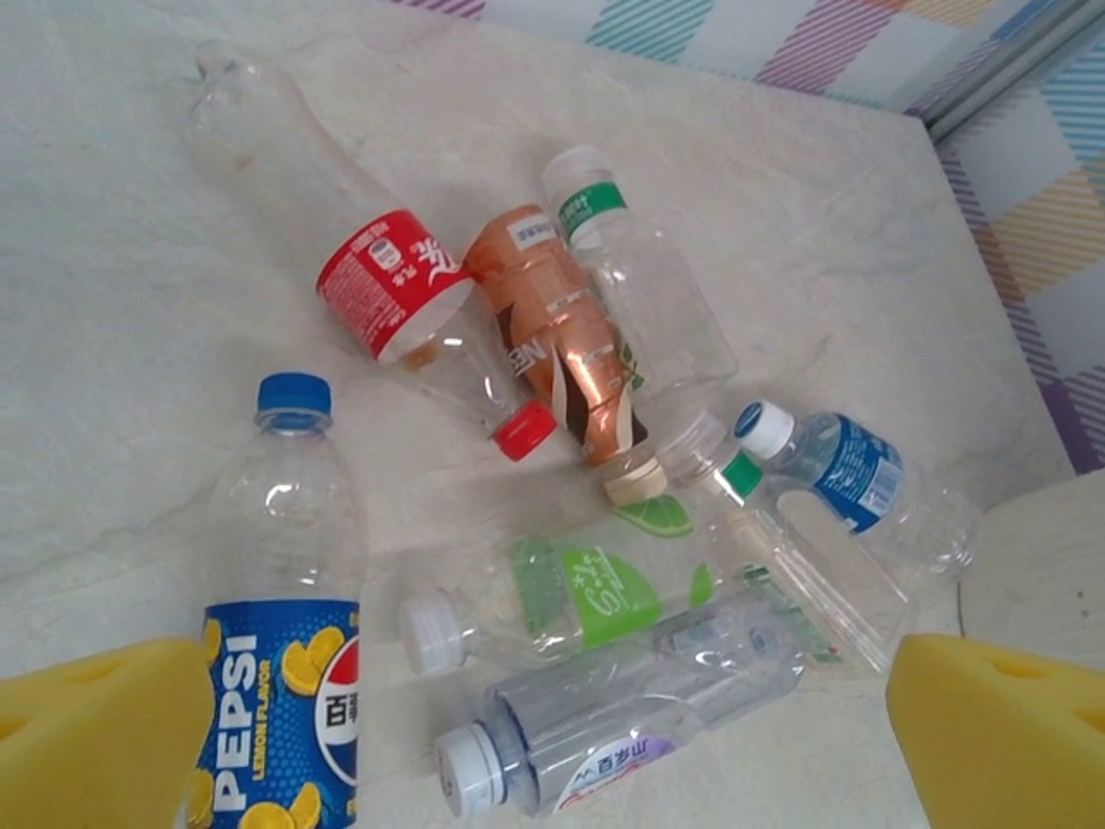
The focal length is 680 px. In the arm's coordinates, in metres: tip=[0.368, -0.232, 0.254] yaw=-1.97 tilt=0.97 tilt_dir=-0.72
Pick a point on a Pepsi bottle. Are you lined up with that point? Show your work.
Pepsi bottle: pixel (285, 693)
Going straight down, the gripper lands at: (337, 712)
Gap right in the image ≈ -0.018 m
Gap up in the image ≈ 0.007 m
Image right, in the arm's axes = (cos(yaw), sin(yaw)) = (cos(-1.97), sin(-1.97)) = (-0.389, -0.921)
Image up, in the arm's axes = (-sin(yaw), cos(yaw)) = (0.921, -0.389)
Move = gap right × image right + gap up × image up = -0.018 × (-0.389, -0.921) + 0.007 × (0.921, -0.389) = (0.013, 0.014) m
New position = tip + move = (0.368, -0.232) + (0.013, 0.014) = (0.381, -0.218) m
Distance to move = √(0.013² + 0.014²) = 0.019 m
Lined up (within 0.02 m)? 0.019 < 0.02, so yes
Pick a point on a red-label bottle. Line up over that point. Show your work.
Red-label bottle: pixel (394, 285)
Going straight down, the gripper lands at: (337, 712)
Gap right in the image ≈ 0.002 m
Gap up in the image ≈ 0.175 m
Image right, in the arm's axes = (cos(yaw), sin(yaw)) = (cos(-1.97), sin(-1.97)) = (-0.389, -0.921)
Image up, in the arm's axes = (-sin(yaw), cos(yaw)) = (0.921, -0.389)
Move = gap right × image right + gap up × image up = 0.002 × (-0.389, -0.921) + 0.175 × (0.921, -0.389) = (0.160, -0.070) m
New position = tip + move = (0.368, -0.232) + (0.160, -0.070) = (0.528, -0.302) m
Distance to move = √(0.160² + (-0.070)²) = 0.175 m
Lined up already (within 0.02 m)? 0.175 ≥ 0.02, so no
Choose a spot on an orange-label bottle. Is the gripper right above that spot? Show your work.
Orange-label bottle: pixel (556, 337)
Going straight down, the gripper lands at: (337, 712)
Gap right in the image ≈ 0.086 m
Gap up in the image ≈ 0.172 m
Image right, in the arm's axes = (cos(yaw), sin(yaw)) = (cos(-1.97), sin(-1.97)) = (-0.389, -0.921)
Image up, in the arm's axes = (-sin(yaw), cos(yaw)) = (0.921, -0.389)
Move = gap right × image right + gap up × image up = 0.086 × (-0.389, -0.921) + 0.172 × (0.921, -0.389) = (0.125, -0.146) m
New position = tip + move = (0.368, -0.232) + (0.125, -0.146) = (0.493, -0.378) m
Distance to move = √(0.125² + (-0.146)²) = 0.192 m
Lined up (within 0.02 m)? 0.192 ≥ 0.02, so no
